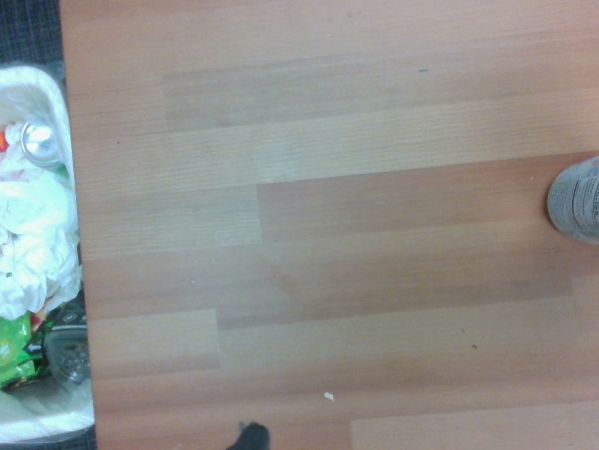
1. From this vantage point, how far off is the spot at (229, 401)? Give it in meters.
About 0.431 meters.
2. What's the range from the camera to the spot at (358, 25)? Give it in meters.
About 0.433 meters.
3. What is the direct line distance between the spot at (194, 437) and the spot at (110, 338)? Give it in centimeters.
About 9.1 centimeters.
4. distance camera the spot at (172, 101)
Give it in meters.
About 0.436 meters.
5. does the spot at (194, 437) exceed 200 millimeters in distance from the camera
Yes.
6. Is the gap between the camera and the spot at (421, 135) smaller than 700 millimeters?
Yes.
